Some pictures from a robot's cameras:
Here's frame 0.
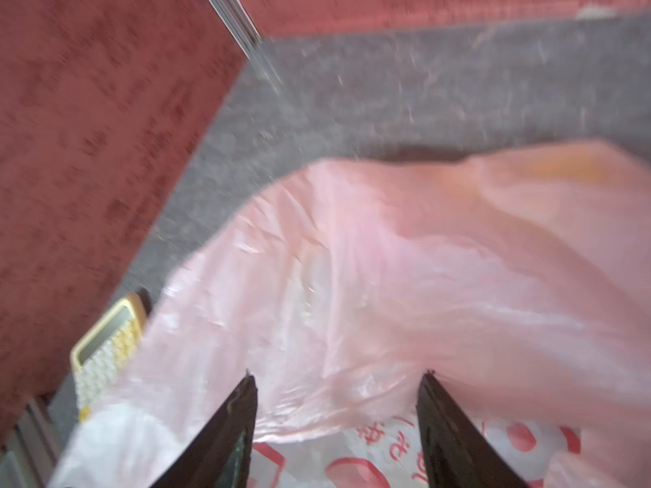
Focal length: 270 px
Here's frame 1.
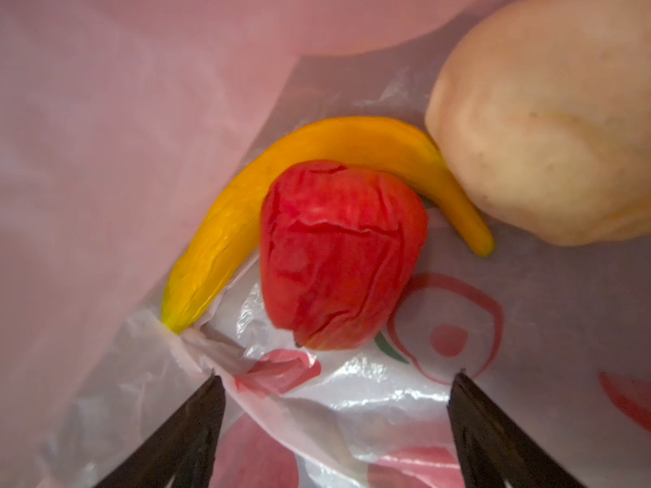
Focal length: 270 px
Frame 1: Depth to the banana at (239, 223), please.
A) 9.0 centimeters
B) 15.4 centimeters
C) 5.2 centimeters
B)
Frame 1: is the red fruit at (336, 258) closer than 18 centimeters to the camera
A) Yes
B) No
A)
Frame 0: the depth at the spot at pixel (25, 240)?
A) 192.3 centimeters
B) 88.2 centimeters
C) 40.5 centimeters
C)
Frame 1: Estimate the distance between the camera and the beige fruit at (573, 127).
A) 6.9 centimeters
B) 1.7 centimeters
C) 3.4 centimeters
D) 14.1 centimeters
A)
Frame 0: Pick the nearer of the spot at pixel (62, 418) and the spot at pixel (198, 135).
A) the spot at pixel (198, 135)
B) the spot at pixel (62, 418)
B)
